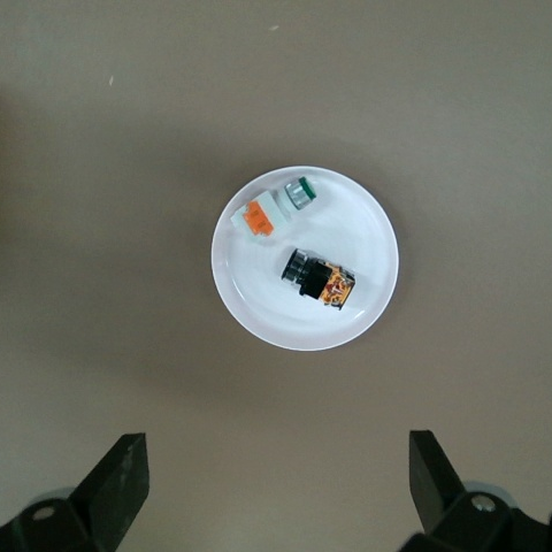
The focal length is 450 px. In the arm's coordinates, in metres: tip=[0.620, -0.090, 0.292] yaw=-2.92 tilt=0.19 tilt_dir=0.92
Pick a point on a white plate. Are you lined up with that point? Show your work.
White plate: at (344, 227)
Going straight down, the gripper lands at: (334, 274)
Gap right in the picture ≈ 0.007 m
Gap up in the picture ≈ 0.042 m
Picture right, in the arm's axes = (cos(yaw), sin(yaw)) = (cos(-2.92), sin(-2.92)) = (-0.976, -0.220)
Picture up, in the arm's axes = (-sin(yaw), cos(yaw)) = (0.220, -0.976)
Move = gap right * picture right + gap up * picture up = 0.007 * (-0.976, -0.220) + 0.042 * (0.220, -0.976) = (0.002, -0.043) m
Goal = tip + move = (0.620, -0.090) + (0.002, -0.043) = (0.622, -0.133) m
Length of the move = sqrt(0.002^2 + (-0.043)^2) = 0.043 m
Lined up (within 0.02 m)? 0.043 >= 0.02, so no
